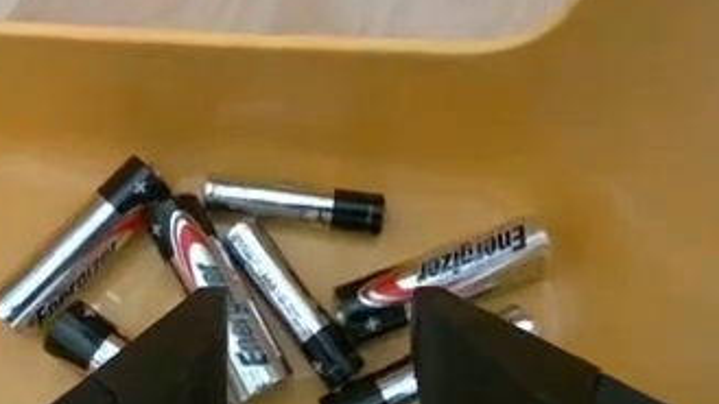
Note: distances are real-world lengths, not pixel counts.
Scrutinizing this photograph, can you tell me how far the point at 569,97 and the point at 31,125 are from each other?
0.126 metres

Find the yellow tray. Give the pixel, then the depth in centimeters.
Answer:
[206, 84], 15.1 centimeters

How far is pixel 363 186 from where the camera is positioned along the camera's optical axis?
0.180 m

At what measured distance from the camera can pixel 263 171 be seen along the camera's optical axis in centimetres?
17.9

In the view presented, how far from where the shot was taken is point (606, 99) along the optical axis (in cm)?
14.4

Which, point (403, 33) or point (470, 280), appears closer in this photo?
point (470, 280)

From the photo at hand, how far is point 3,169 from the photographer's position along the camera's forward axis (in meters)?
0.177

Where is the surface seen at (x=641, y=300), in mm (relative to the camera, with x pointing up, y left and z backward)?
(-21, -59, -161)

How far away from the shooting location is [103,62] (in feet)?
0.474

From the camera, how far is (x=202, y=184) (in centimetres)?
17.7

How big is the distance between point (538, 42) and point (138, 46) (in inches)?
3.04

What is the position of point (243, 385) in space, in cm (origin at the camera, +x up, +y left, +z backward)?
(-4.0, 2.6, -15.4)

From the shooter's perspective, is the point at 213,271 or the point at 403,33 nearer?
the point at 213,271

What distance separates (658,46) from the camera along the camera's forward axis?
12.8cm

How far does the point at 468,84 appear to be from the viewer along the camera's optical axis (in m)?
0.148

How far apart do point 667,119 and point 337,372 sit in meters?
0.084

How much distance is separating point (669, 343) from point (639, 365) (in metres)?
0.013

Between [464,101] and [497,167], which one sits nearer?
[464,101]
